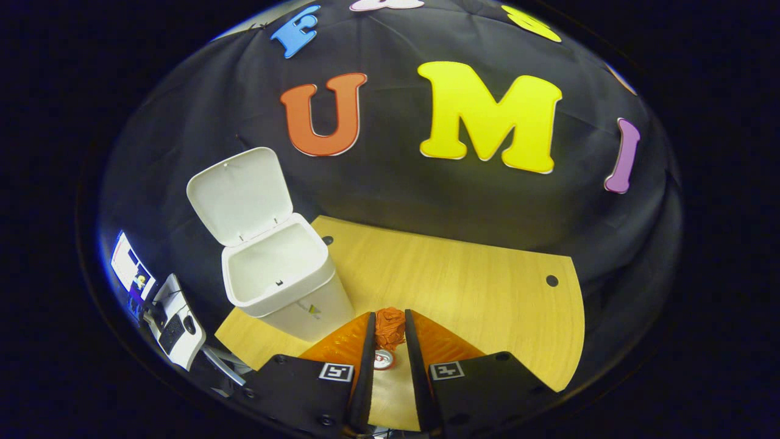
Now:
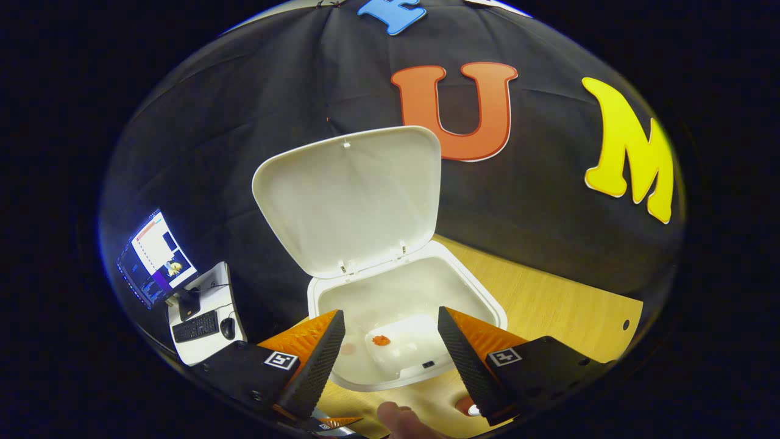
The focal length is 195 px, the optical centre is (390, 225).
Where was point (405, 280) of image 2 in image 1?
[286, 245]
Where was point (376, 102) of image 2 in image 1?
[270, 118]
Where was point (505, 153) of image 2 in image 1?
[359, 144]
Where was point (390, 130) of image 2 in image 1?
[249, 152]
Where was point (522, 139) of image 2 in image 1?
[369, 131]
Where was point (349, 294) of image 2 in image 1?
[251, 258]
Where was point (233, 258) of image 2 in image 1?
[181, 269]
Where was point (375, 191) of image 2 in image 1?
[247, 186]
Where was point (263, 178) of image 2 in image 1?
[195, 188]
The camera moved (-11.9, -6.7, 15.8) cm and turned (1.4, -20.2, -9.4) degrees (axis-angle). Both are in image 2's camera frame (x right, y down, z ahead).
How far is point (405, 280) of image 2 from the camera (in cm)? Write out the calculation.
Match in image 1: (286, 245)
Lens distortion: too large to triangulate
Depth by eye ~ 30.9 cm
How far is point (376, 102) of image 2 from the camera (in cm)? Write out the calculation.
Match in image 1: (270, 118)
Lens distortion: too large to triangulate
Depth by eye ~ 47.3 cm
